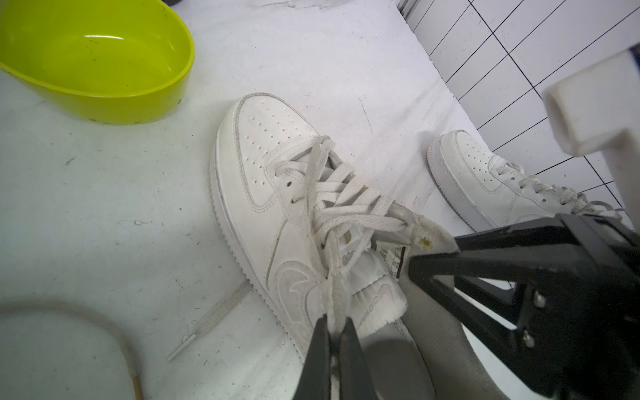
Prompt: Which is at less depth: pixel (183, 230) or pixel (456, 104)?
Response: pixel (183, 230)

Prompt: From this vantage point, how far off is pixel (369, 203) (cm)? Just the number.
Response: 13.5

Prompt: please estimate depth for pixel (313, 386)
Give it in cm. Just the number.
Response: 6.2

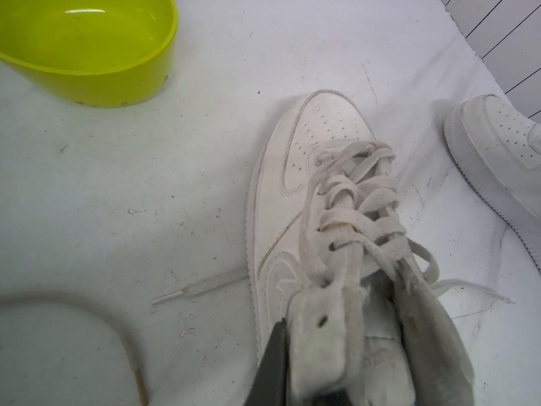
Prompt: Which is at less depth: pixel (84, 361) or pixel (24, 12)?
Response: pixel (84, 361)

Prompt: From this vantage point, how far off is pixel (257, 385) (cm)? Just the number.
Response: 6.6

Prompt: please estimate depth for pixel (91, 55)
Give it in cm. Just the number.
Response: 18.5

